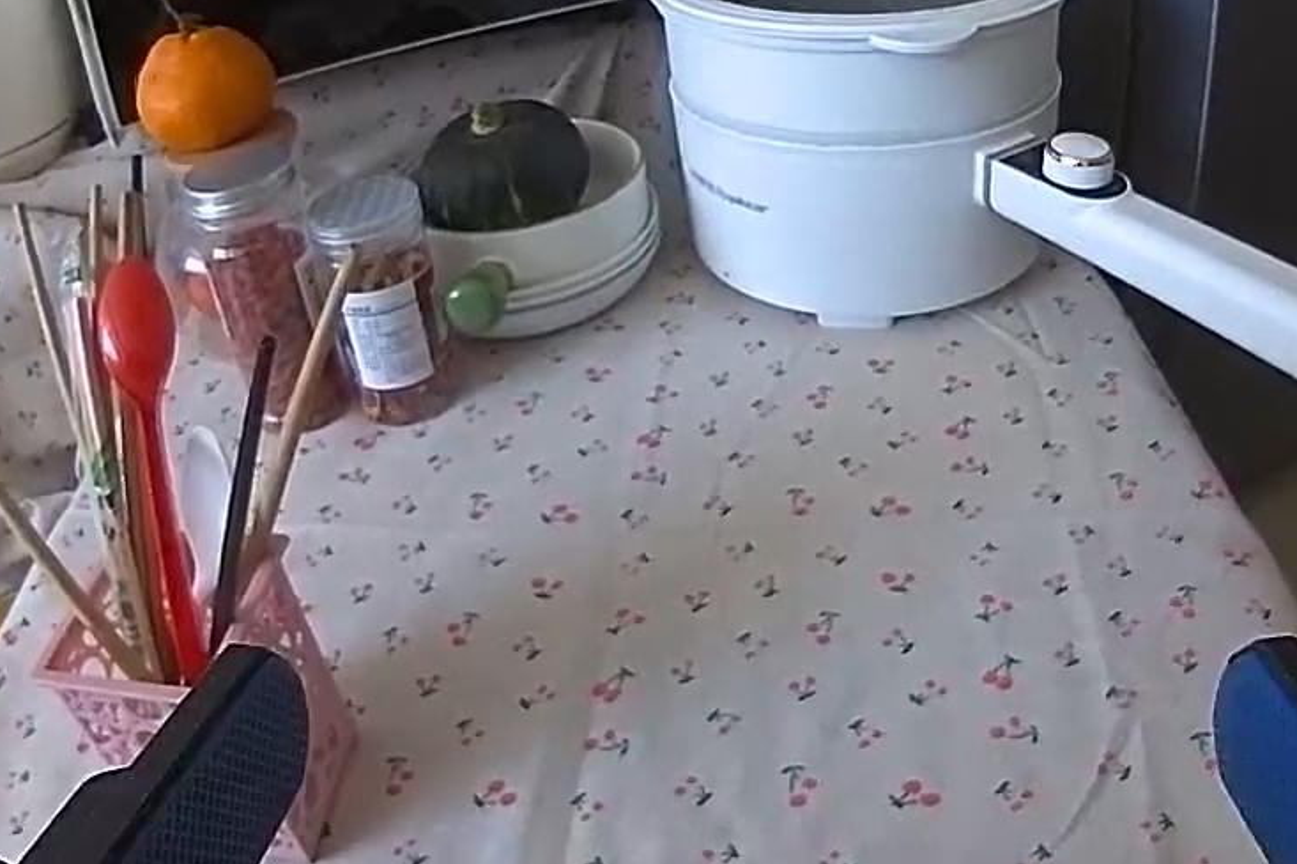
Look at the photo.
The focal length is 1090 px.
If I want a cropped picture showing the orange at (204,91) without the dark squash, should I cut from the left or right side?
right
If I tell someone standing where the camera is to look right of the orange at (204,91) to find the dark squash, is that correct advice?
yes
